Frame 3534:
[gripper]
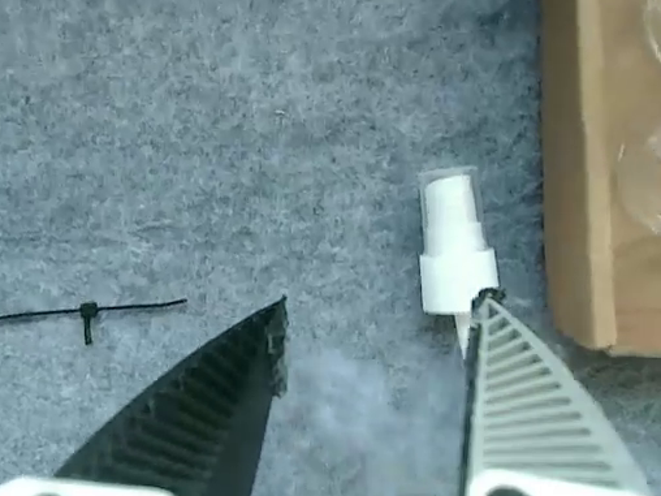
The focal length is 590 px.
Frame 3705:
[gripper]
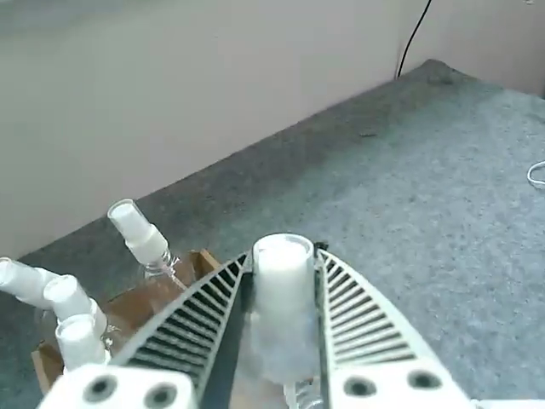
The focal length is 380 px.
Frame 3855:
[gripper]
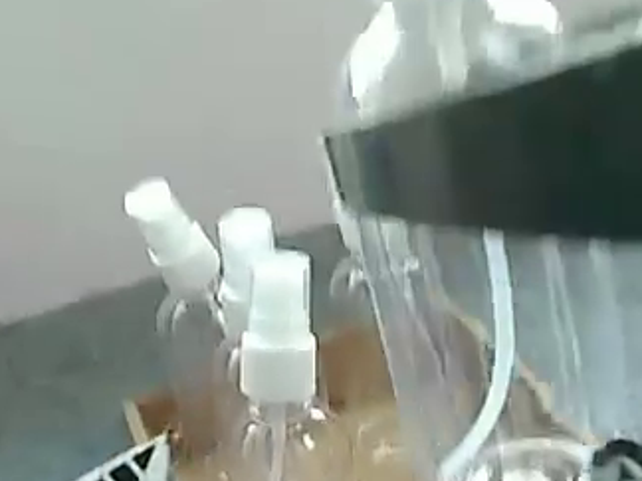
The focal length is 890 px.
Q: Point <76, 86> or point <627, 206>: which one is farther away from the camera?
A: point <76, 86>
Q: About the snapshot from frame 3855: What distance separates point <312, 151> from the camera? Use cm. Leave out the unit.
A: 54.8
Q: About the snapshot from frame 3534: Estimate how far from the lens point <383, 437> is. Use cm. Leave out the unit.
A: 19.2
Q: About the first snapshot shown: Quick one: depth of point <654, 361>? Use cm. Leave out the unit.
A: 18.4
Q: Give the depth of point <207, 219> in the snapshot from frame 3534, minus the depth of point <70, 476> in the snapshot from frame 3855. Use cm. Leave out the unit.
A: -19.5
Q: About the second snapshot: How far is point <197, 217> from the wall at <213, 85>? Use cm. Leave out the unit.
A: 15.6
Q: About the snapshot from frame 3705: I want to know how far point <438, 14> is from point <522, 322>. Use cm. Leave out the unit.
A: 49.7
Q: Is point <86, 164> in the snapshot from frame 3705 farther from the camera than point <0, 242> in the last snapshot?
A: No
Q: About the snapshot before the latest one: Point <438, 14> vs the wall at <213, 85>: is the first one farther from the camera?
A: Yes
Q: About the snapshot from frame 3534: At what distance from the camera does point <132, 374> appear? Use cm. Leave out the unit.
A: 19.7
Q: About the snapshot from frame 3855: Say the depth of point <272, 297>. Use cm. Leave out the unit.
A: 25.0
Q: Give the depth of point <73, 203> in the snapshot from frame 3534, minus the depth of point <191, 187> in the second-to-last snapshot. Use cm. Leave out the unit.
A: -28.7
